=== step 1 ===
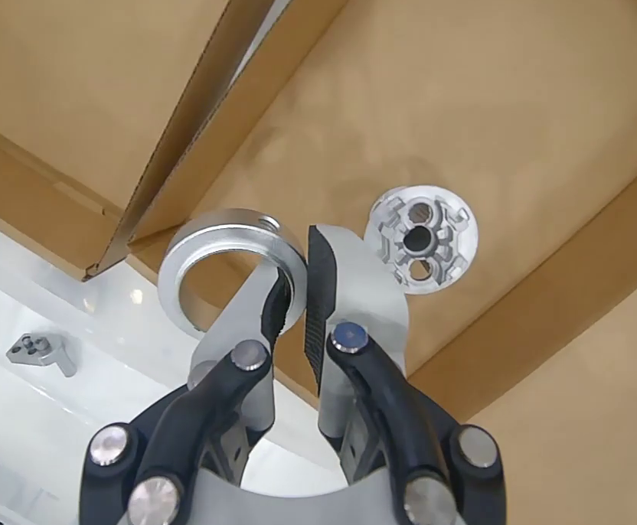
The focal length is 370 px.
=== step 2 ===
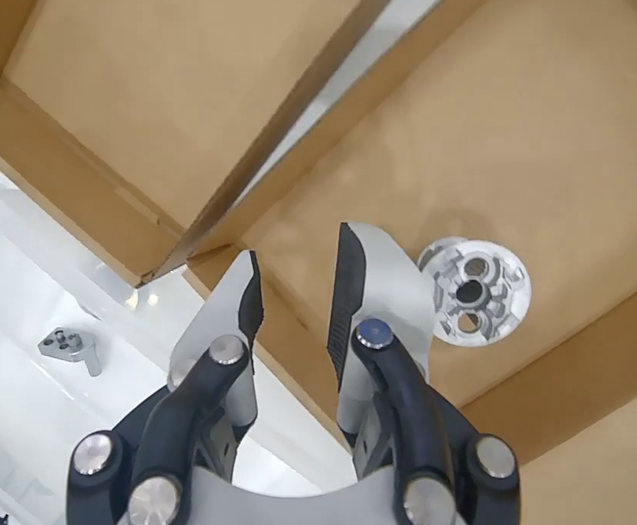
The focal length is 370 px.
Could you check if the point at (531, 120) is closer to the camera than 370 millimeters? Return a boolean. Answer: True
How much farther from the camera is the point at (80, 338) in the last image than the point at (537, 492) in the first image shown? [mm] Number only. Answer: 82
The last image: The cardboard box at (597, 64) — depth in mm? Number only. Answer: 196
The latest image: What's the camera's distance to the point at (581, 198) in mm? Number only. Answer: 219
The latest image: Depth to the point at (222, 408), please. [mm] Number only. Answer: 80
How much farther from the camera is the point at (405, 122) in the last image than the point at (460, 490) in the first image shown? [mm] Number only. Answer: 156
